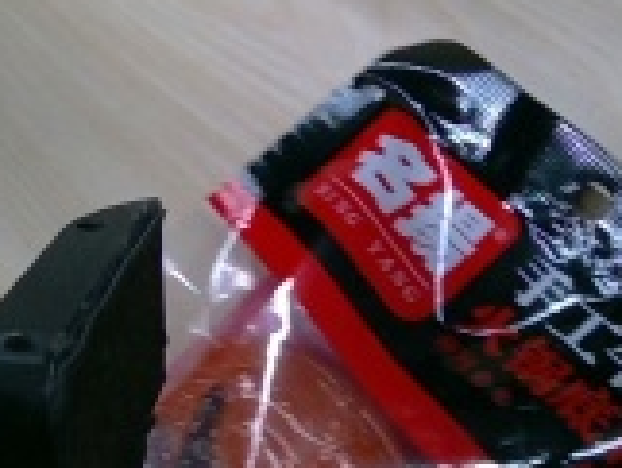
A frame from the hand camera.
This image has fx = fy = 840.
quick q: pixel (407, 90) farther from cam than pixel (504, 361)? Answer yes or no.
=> yes
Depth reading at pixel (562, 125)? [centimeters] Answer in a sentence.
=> I'd estimate 17.4cm.
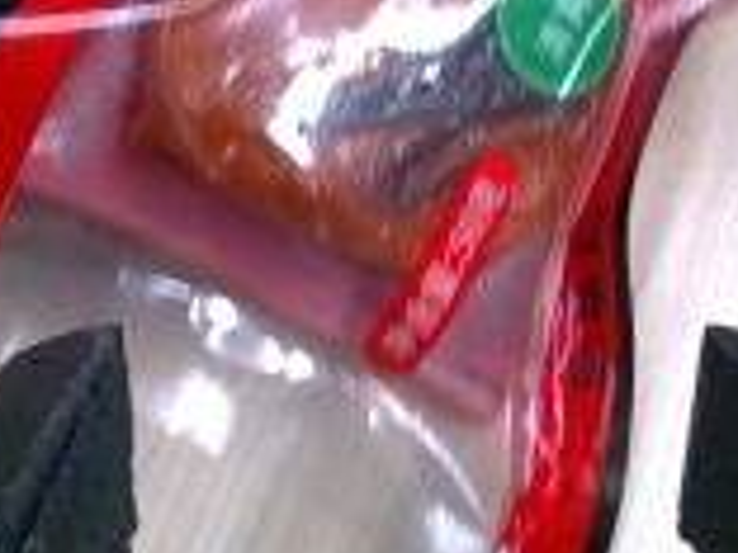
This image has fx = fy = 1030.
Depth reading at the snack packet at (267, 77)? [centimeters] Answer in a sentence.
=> I'd estimate 12.8cm.
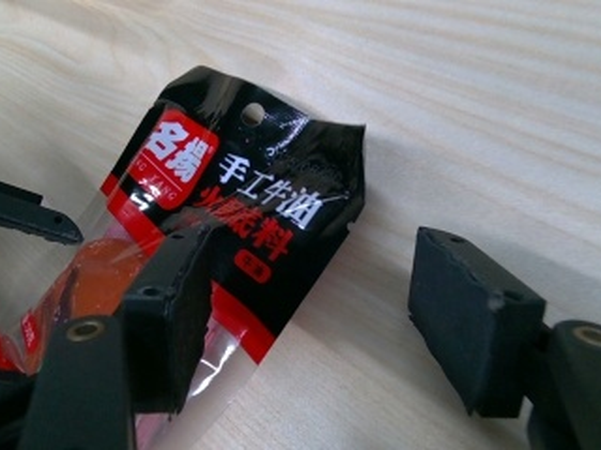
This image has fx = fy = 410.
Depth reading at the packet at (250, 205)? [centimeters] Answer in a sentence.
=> I'd estimate 11.3cm.
